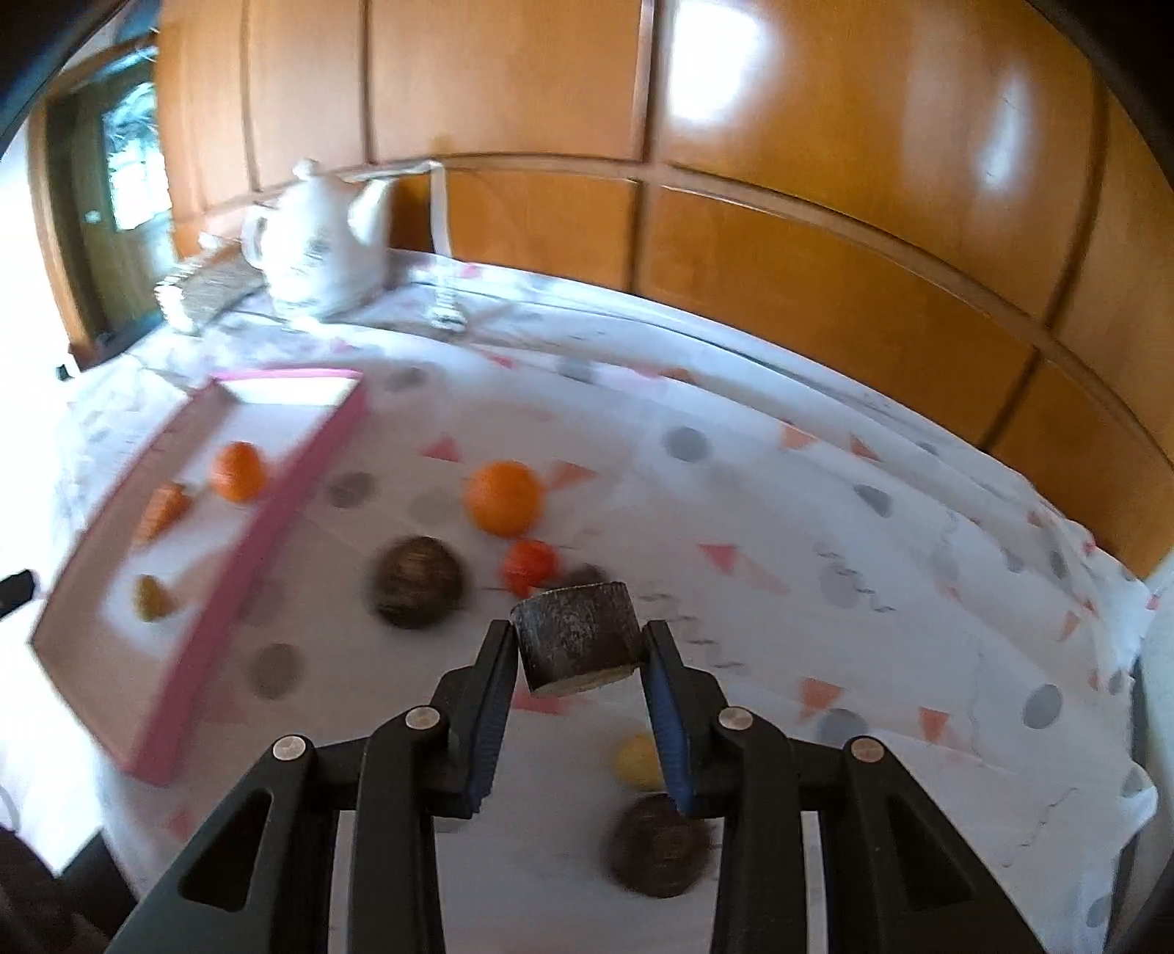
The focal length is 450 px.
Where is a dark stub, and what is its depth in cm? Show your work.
Location: (574, 637)
Edge pixels: (519, 651), (637, 622)
Size in the image = sqrt((637 - 519)^2 + (651 - 622)^2) = 122 px
Real size: about 3.1 cm
Distance = focal length * real size / size in the image = 450 * 3.1 / 122 = 11.4 cm
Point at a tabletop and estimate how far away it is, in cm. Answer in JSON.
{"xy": [771, 514], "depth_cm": 26.6}
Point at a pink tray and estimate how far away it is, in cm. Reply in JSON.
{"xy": [243, 544], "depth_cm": 19.2}
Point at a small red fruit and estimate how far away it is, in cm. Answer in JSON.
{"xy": [530, 566], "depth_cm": 20.9}
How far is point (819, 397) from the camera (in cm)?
32.9
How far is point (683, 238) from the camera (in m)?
0.346
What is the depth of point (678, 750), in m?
0.073
